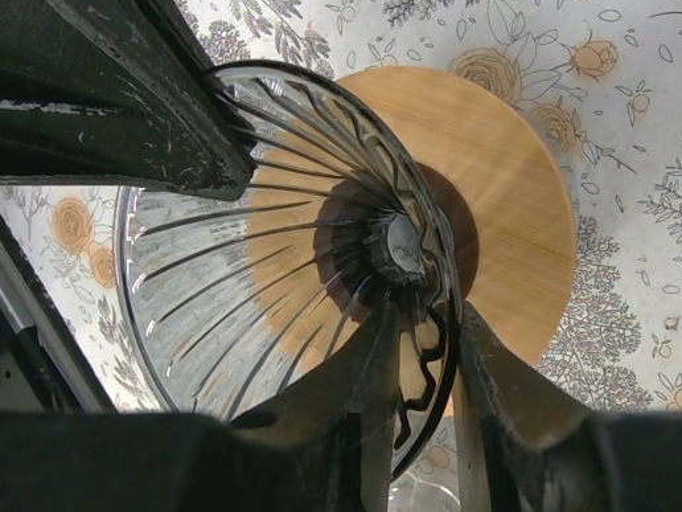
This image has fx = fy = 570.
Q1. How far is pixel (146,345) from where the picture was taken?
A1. 16.9 cm or so.

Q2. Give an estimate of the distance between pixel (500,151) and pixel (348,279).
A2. Somewhere around 6.7 cm.

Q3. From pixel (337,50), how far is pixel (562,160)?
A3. 13.6 cm or so.

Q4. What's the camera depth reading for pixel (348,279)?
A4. Estimated at 19.8 cm.

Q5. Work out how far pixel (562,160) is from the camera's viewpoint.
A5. I'd estimate 26.1 cm.

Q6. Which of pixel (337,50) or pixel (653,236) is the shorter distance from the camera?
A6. Looks like pixel (653,236).

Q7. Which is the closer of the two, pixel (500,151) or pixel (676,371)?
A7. Pixel (500,151) is nearer the lens.

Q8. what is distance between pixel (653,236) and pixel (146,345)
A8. Close to 21.4 cm.

